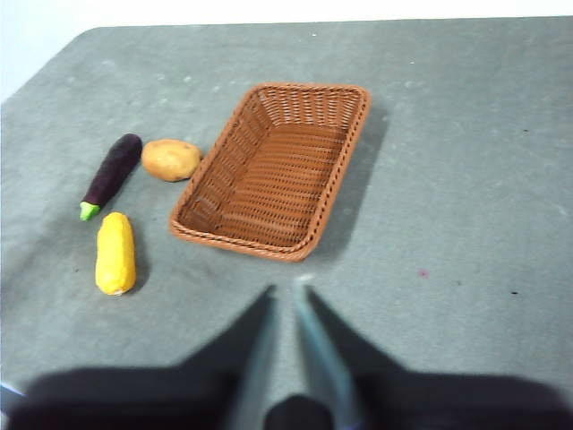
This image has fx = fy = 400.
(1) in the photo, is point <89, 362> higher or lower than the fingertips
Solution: lower
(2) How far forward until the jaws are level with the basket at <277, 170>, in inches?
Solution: 17.1 inches
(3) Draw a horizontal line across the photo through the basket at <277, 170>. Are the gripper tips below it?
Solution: yes
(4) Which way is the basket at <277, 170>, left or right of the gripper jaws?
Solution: left
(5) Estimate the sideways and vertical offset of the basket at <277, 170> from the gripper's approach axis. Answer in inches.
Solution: left: 0.8 inches, then down: 3.0 inches
